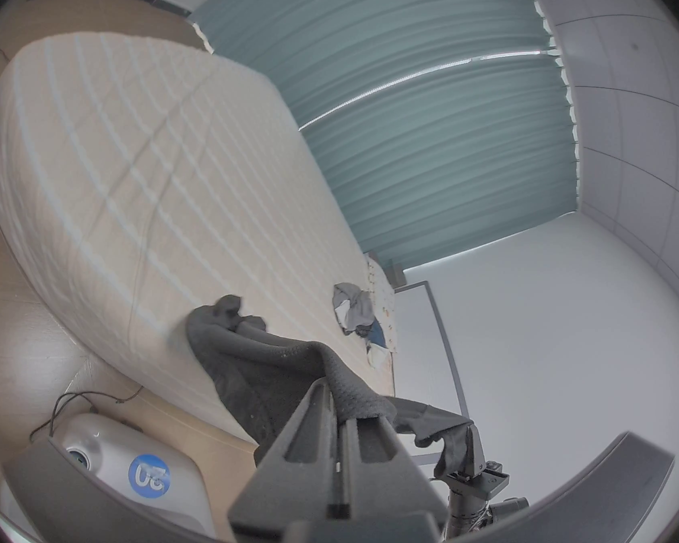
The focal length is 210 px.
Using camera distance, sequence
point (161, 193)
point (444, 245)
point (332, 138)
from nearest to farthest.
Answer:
1. point (161, 193)
2. point (332, 138)
3. point (444, 245)

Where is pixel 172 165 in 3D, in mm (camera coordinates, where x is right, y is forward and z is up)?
(-342, 328, 220)

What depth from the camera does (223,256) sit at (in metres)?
0.41

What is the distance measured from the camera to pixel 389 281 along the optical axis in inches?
83.37

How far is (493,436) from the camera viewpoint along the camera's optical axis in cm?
75.8

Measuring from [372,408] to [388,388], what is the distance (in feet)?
4.50

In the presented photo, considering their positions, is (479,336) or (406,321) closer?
(479,336)

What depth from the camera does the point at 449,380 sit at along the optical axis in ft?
3.69

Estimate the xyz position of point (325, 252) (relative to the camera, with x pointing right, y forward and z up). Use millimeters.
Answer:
(-66, 981, 88)

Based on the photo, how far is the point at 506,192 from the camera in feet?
5.28

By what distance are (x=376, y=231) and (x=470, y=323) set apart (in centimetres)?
118.5

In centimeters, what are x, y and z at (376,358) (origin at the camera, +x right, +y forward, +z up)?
(19.8, 104.2, -45.5)

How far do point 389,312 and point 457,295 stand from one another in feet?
2.21

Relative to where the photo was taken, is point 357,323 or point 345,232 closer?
point 357,323

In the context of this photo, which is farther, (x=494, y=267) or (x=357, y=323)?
(x=494, y=267)

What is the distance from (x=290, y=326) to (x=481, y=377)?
48.22 inches

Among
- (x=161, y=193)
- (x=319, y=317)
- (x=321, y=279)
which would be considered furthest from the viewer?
(x=321, y=279)

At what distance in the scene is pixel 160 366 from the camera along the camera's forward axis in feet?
0.80

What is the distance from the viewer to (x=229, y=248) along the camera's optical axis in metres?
0.44

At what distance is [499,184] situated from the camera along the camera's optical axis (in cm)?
158.0

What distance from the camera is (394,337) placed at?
148.2 centimetres

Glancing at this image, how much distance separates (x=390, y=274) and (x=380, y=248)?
11.42 inches

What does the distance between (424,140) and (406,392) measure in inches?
74.63
